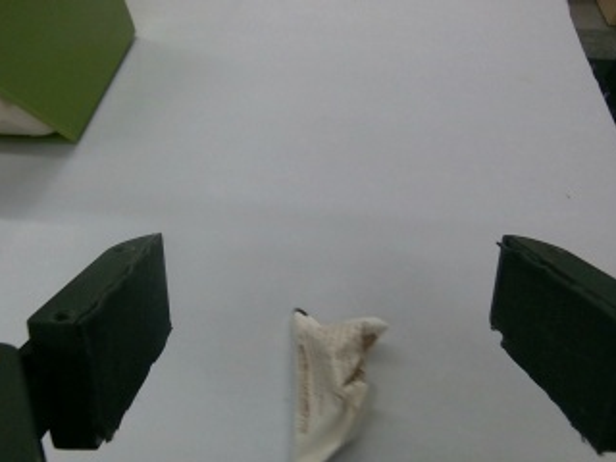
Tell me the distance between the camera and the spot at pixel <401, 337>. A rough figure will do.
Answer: 0.18 m.
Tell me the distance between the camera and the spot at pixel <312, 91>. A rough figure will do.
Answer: 0.27 m.
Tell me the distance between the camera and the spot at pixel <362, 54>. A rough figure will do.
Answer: 0.29 m.
